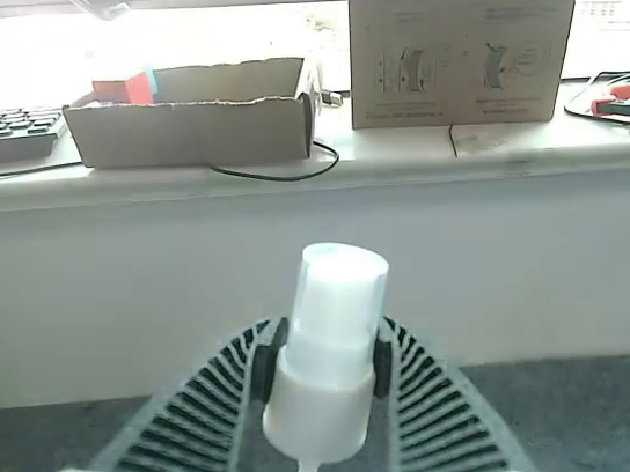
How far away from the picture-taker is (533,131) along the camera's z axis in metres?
0.443

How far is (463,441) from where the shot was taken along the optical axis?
8.4 centimetres

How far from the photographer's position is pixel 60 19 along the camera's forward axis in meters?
0.819

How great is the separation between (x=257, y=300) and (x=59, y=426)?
24.3 cm

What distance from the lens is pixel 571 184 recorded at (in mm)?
455

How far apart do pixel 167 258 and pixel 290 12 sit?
0.517 m

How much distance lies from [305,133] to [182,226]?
0.511 ft

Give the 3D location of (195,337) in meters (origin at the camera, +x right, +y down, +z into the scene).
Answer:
(-0.122, 0.103, 0.545)

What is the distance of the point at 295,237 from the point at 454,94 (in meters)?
0.192

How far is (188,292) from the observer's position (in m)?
0.516

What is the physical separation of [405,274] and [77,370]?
0.354m

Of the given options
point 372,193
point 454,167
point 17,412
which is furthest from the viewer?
point 17,412

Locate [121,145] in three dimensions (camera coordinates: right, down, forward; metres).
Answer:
(-0.147, -0.069, 0.409)

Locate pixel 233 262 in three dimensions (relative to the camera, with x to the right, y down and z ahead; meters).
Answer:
(-0.077, 0.025, 0.499)

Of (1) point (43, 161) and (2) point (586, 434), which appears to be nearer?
(1) point (43, 161)

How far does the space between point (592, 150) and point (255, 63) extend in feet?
1.039

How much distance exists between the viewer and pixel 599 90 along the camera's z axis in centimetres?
50.9

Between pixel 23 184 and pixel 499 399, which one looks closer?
pixel 23 184

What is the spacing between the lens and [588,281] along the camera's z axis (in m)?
0.515

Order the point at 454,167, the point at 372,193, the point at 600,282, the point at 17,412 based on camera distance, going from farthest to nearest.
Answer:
the point at 17,412 → the point at 600,282 → the point at 372,193 → the point at 454,167

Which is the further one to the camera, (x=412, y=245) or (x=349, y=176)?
(x=412, y=245)

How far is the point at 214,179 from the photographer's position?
41.5cm

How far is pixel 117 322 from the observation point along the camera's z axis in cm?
53.3
